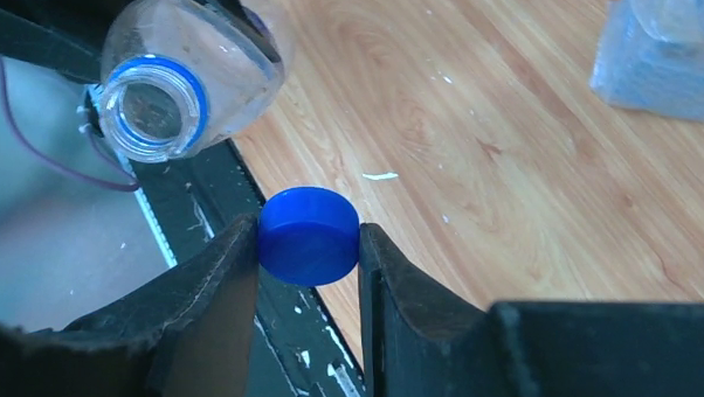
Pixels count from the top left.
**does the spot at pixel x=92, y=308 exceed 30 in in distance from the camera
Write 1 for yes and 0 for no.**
0

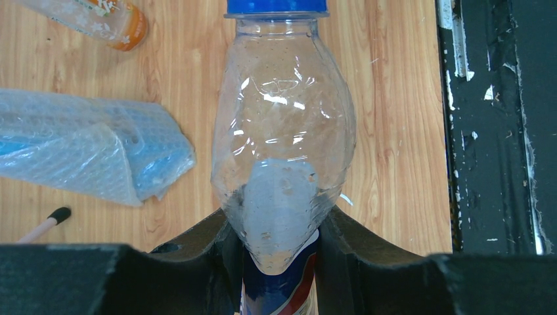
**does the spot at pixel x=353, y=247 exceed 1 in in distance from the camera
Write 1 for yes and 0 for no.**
1

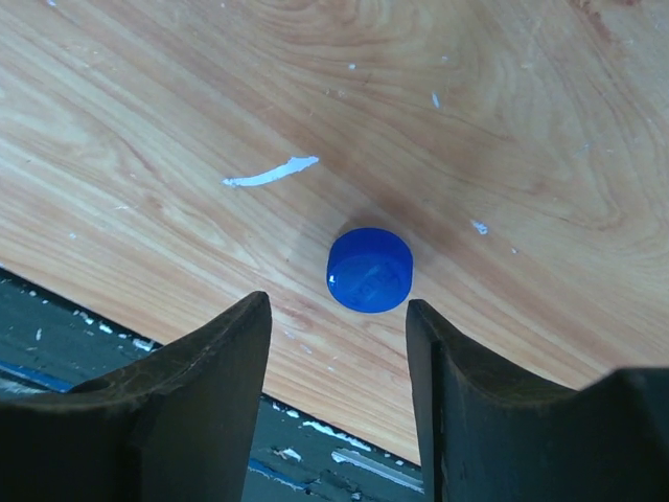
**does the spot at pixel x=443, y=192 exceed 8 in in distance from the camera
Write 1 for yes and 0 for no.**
0

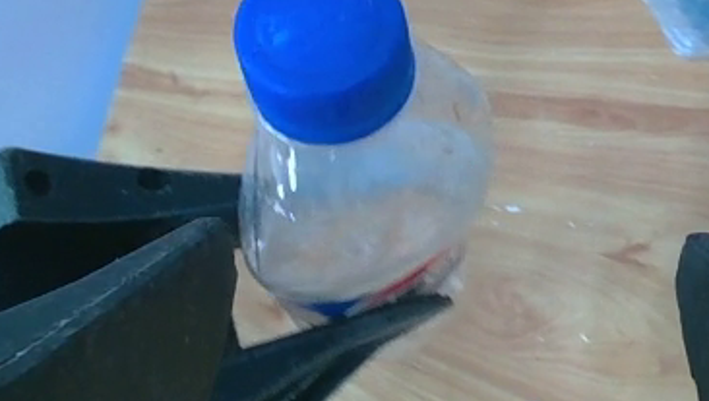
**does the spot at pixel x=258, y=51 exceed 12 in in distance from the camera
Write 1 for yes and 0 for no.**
0

